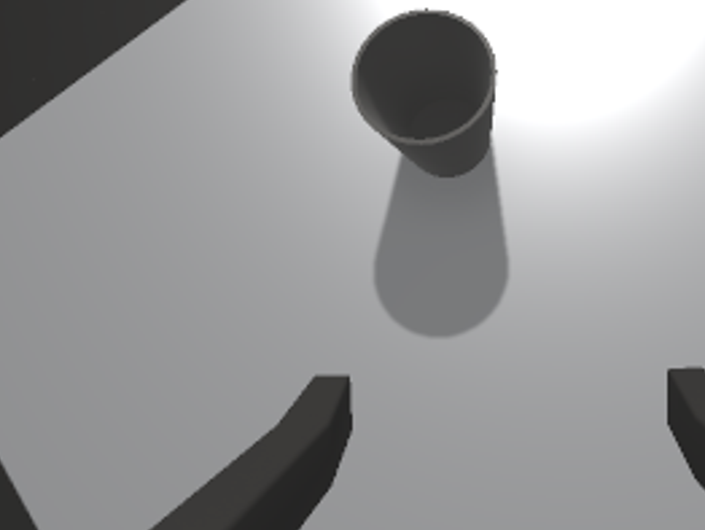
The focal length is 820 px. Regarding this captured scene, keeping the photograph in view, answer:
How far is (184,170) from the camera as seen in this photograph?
60.8 centimetres

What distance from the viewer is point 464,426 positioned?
525 mm

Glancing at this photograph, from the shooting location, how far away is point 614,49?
0.545 meters

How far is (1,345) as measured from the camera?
24.22 inches

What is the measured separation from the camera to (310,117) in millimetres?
592

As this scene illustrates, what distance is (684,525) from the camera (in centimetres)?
48.2
